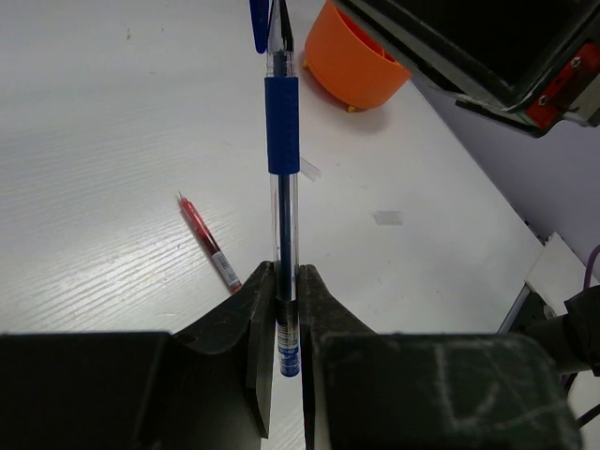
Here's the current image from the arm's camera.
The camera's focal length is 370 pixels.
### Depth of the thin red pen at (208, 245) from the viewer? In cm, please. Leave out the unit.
31.2

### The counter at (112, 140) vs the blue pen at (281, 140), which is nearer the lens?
blue pen

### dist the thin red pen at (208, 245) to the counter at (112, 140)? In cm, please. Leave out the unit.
12.5

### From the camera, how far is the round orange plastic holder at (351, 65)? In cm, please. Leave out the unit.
44.0

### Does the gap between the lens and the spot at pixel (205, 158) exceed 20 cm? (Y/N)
Y

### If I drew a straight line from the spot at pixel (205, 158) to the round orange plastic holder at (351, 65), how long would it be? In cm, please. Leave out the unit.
21.7

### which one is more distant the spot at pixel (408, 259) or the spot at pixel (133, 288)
spot at pixel (408, 259)

